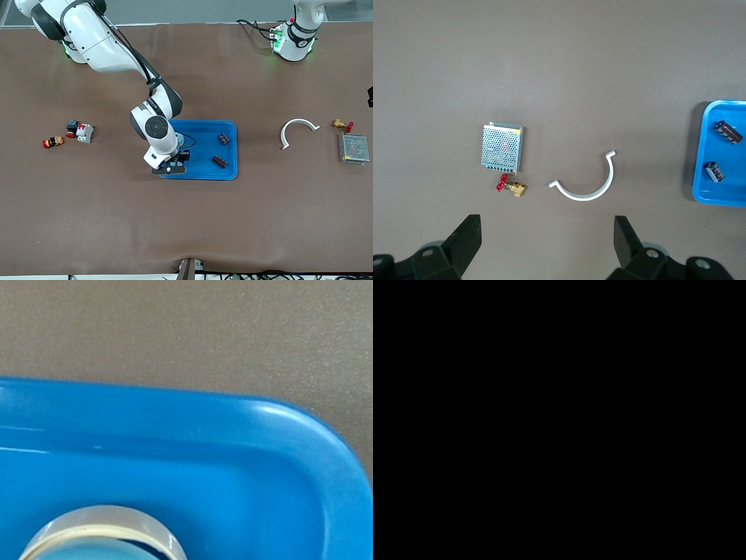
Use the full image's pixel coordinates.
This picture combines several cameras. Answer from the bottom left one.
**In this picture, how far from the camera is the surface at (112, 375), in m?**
0.160 m.

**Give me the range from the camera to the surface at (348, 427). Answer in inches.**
6.4 in.

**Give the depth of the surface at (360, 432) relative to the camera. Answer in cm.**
16.4 cm.

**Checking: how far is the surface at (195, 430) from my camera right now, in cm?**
13.1 cm.

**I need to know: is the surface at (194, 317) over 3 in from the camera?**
Yes.

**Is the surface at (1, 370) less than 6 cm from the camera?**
No.

